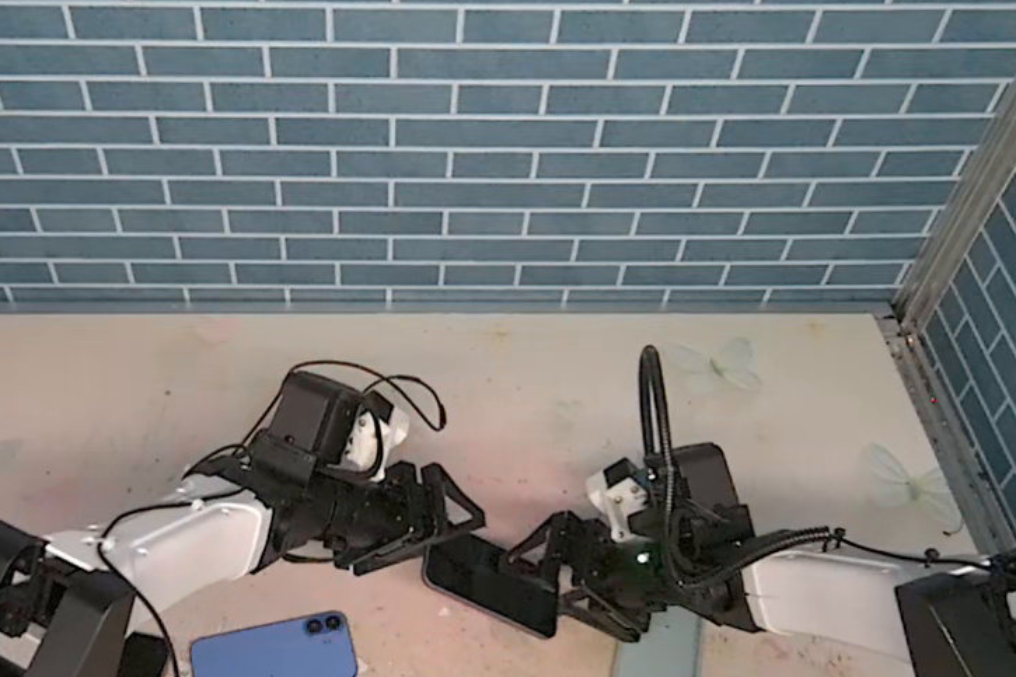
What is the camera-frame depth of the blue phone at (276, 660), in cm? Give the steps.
Actual span ≈ 15.4 cm
Edges: (192, 676), (359, 643)
Span in the image = sqrt((359 - 192)^2 + (676 - 643)^2) = 170 px
Focal length ≈ 1030 px
Depth = focal length * actual span / span in the image = 1030 * 15.4 / 170 = 93.3 cm
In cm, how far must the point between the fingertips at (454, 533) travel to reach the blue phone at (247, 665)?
23.0
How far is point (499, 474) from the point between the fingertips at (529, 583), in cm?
15.8
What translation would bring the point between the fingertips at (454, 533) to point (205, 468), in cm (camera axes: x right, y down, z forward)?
-18.8, -7.1, -20.0
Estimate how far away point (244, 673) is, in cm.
94.1
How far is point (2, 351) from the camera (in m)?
1.227
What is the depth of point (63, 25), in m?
0.989
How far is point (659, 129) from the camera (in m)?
1.077
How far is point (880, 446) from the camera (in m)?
1.120
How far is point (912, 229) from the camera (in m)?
1.193
